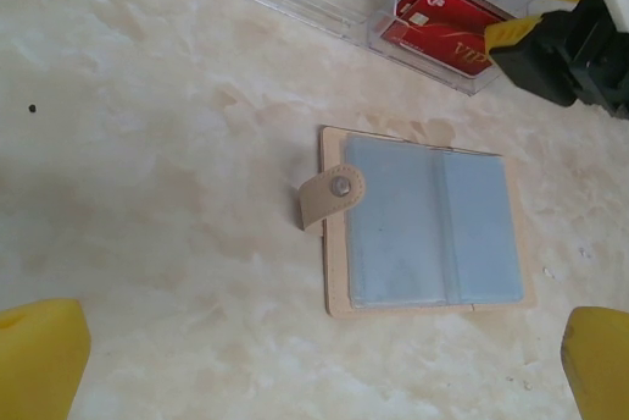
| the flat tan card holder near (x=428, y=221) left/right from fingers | 6.1 cm to the right |
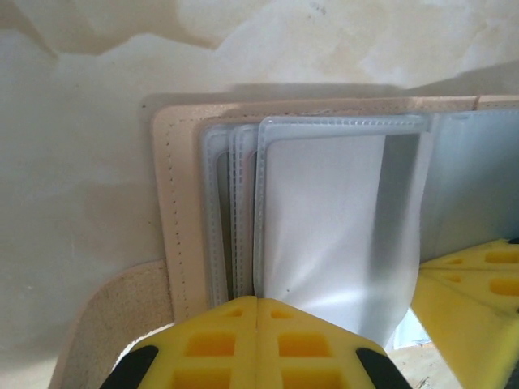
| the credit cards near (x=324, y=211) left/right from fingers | 2.0 cm to the right |
